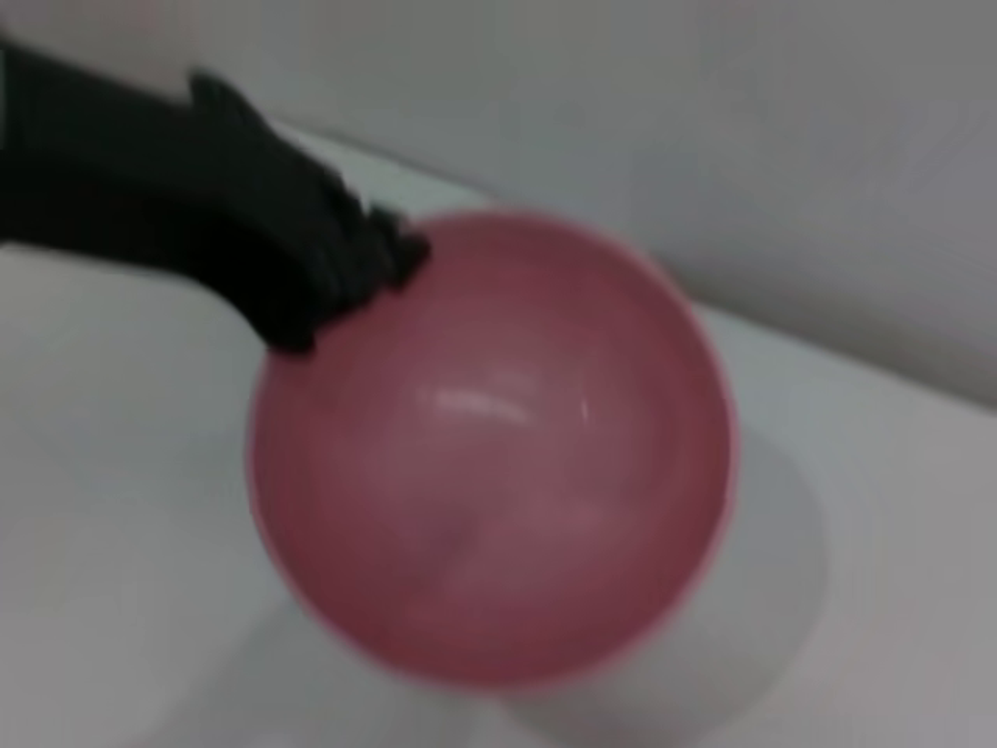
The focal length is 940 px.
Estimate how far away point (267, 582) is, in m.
0.380
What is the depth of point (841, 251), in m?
0.427
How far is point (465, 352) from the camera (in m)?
0.326
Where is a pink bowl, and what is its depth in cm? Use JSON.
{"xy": [493, 466], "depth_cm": 32.7}
